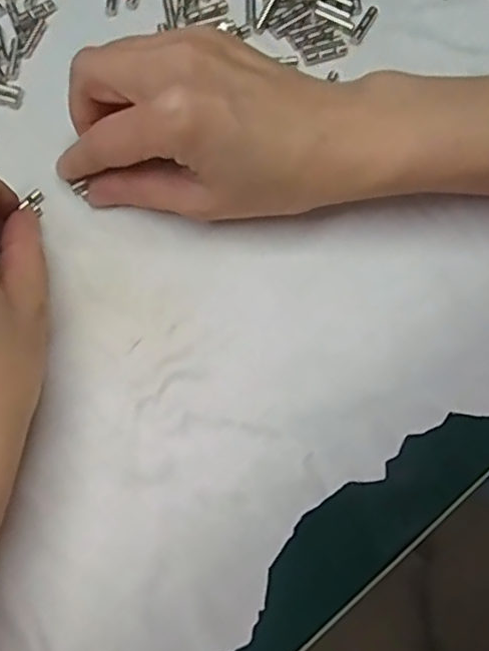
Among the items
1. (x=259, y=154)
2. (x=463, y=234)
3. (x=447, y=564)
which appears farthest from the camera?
(x=447, y=564)

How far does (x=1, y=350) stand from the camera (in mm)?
202

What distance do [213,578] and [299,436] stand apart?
6.2cm

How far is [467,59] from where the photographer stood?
29.2cm

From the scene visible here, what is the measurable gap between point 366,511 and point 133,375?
0.104 meters

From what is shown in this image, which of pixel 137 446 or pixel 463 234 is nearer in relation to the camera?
pixel 137 446

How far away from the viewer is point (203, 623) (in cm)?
22.7

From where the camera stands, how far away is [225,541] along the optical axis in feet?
0.770

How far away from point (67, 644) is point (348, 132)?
0.210 m

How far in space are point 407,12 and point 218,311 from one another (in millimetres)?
175

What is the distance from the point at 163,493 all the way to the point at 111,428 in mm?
32

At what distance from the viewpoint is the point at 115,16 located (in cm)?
28.9

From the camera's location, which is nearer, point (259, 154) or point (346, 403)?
point (259, 154)

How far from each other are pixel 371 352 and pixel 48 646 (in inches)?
6.47

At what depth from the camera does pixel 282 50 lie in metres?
0.290

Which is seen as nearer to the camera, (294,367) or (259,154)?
(259,154)

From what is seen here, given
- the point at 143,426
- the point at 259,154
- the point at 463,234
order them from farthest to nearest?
the point at 463,234, the point at 143,426, the point at 259,154

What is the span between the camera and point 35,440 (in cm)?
23.6

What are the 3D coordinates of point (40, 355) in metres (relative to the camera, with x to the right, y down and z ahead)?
(-0.073, 0.010, 0.214)

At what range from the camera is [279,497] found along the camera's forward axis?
0.791ft

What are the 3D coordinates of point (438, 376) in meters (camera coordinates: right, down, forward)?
(0.077, 0.020, 0.256)

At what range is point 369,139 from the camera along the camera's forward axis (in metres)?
0.225

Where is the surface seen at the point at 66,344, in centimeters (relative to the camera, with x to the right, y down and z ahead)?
(-7.4, 0.8, 24.8)
